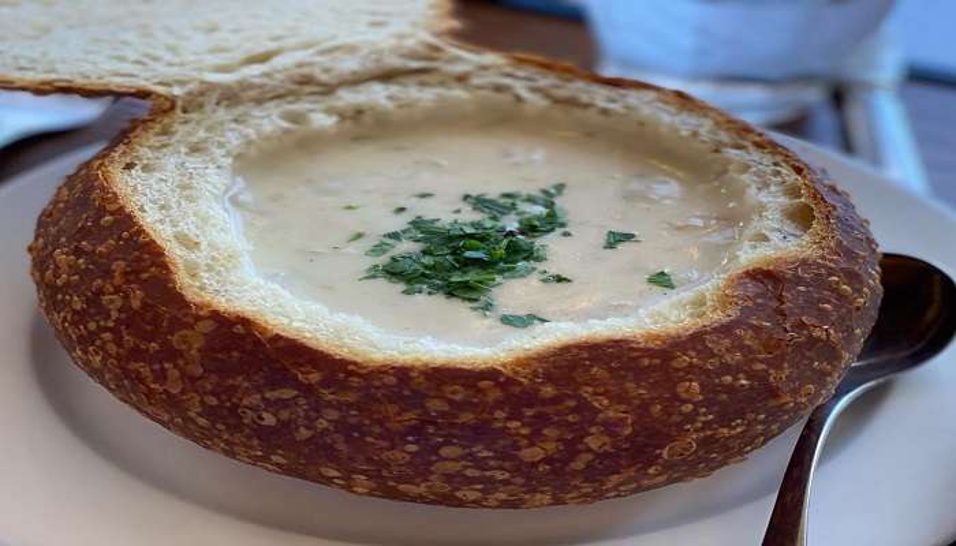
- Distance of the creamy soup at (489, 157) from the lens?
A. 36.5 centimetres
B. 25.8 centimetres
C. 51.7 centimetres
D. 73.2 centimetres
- A
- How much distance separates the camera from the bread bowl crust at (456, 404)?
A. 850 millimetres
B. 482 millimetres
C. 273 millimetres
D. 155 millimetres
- C
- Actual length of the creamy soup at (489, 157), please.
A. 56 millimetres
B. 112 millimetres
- B
